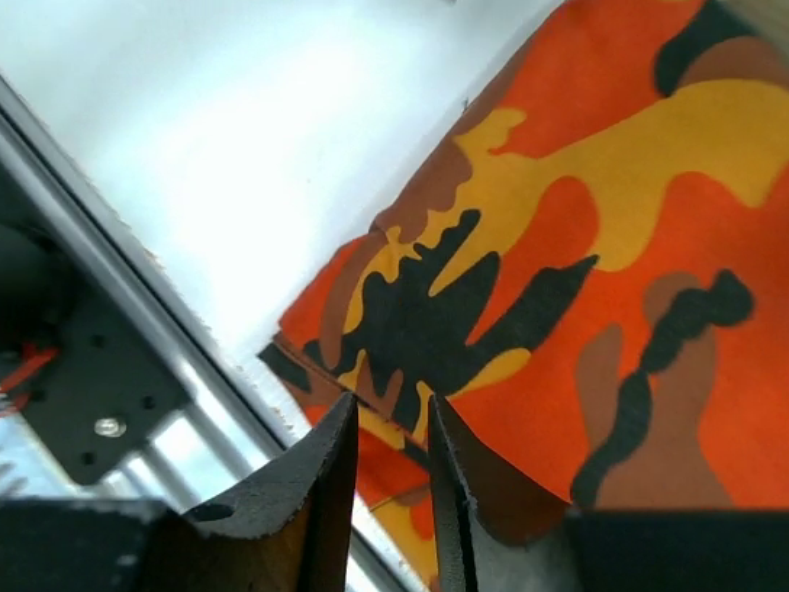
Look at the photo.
how much further does the gripper need to advance to be level with the ridged metal rail at column 225, row 431
Give it in cm. Answer in JSON. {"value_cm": 6.0}
Please report the left/right offset of the ridged metal rail at column 225, row 431 from the gripper. Give it in cm. Answer in JSON. Count right as positive. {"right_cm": -8.2}
